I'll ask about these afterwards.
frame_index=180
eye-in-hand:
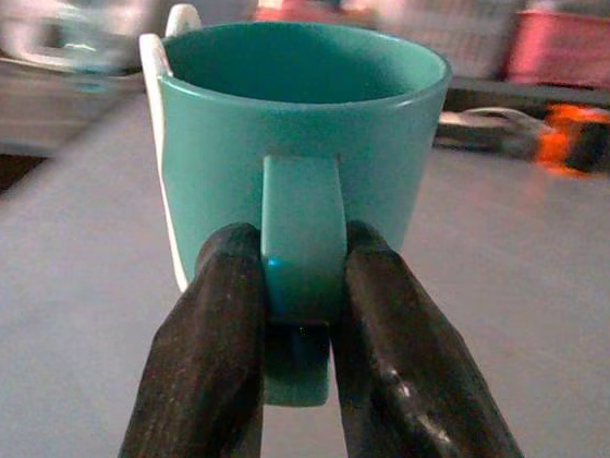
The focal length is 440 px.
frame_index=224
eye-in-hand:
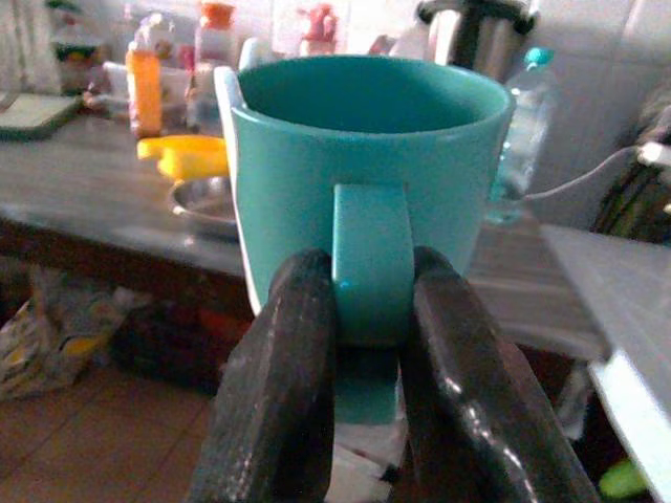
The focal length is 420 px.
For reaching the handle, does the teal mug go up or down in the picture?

down

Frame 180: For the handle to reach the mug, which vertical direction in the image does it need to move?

up

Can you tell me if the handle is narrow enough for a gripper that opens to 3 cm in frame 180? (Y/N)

Y

